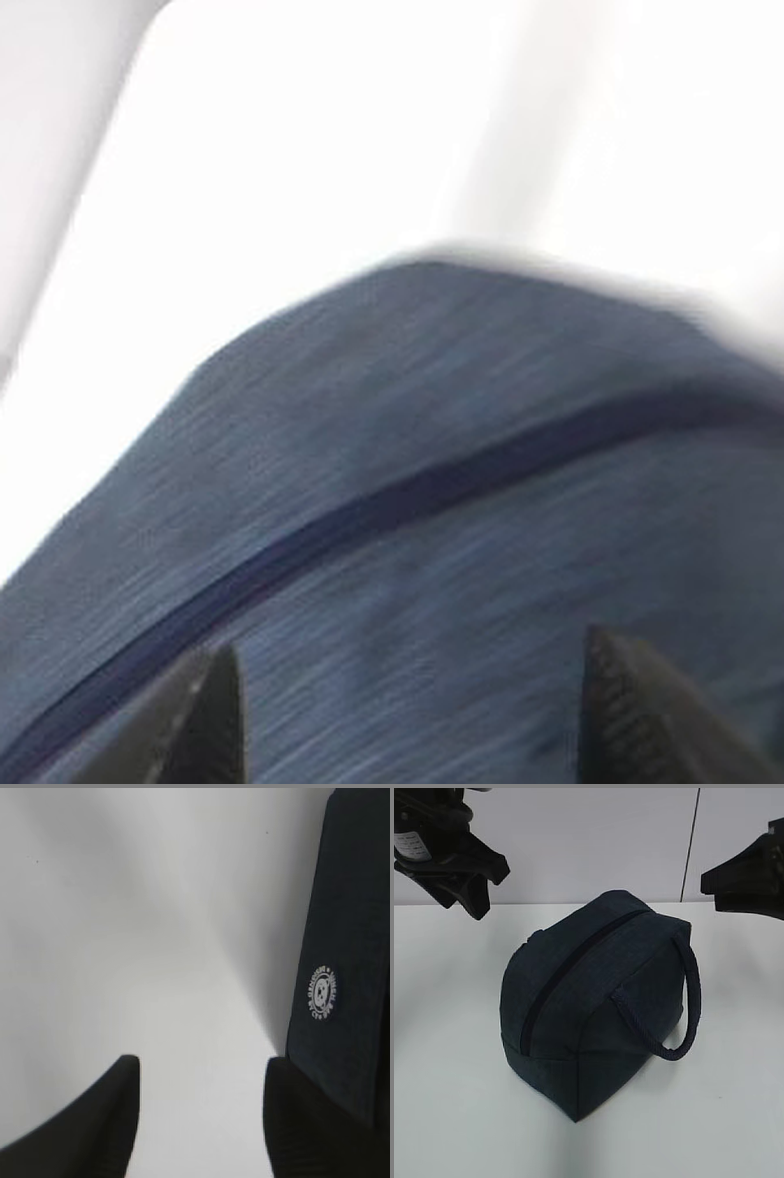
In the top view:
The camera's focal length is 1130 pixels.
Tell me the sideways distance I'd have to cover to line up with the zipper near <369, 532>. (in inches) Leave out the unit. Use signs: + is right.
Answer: -0.2
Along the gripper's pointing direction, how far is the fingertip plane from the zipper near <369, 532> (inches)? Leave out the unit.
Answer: 2.9
